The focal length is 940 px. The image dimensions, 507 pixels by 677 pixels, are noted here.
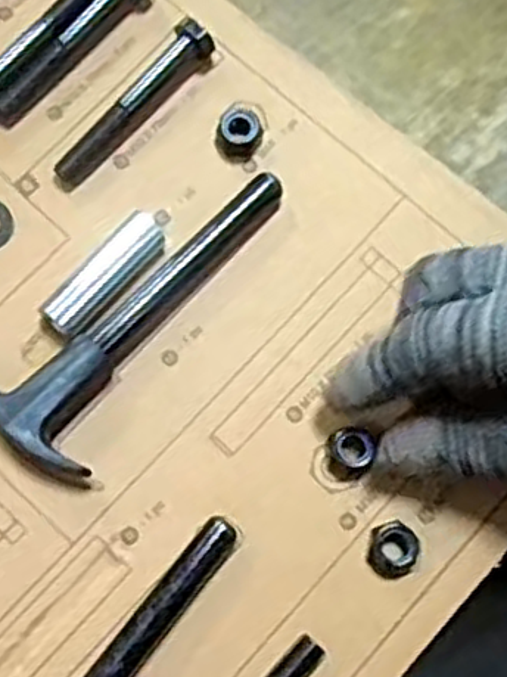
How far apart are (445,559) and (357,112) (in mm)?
164

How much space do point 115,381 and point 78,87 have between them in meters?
0.12

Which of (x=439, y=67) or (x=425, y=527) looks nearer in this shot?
(x=425, y=527)

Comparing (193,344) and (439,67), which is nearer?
(193,344)

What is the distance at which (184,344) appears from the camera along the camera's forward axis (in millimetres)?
331

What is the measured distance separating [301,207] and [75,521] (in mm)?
139

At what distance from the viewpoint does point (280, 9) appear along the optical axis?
1.264ft

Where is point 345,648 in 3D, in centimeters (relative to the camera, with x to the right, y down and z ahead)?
(3.0, 10.1, 30.7)

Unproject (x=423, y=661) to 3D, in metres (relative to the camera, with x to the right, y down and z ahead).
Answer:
(0.057, 0.108, 0.316)

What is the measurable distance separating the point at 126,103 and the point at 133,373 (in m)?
0.10

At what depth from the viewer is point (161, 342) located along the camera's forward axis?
0.33 meters

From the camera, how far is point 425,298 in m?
0.29

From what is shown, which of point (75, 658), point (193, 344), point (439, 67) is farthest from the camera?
point (439, 67)

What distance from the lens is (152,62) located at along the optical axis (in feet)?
1.18

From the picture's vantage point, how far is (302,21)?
1.260 ft

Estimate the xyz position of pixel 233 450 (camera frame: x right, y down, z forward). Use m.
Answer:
(-0.007, 0.039, 0.322)

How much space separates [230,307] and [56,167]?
0.08 metres

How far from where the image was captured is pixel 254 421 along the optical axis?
0.33m

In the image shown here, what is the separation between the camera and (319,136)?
0.35m

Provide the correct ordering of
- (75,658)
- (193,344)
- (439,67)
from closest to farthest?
(75,658)
(193,344)
(439,67)

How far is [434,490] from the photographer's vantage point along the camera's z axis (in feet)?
1.05

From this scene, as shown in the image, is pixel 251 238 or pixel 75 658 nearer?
pixel 75 658

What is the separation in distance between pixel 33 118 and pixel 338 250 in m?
0.12
